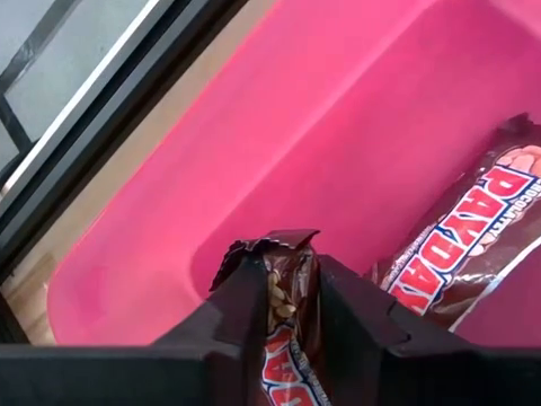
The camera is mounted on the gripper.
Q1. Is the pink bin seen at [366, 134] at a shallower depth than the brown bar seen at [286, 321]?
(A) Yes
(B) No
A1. B

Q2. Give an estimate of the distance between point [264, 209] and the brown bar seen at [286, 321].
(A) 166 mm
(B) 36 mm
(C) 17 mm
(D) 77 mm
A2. D

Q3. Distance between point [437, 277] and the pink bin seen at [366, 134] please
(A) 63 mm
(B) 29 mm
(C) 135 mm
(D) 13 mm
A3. A

